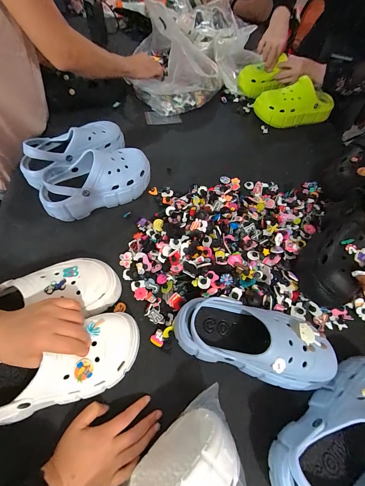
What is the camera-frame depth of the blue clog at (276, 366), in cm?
39.5
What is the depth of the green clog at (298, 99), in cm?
74.6
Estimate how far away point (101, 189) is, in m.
0.507
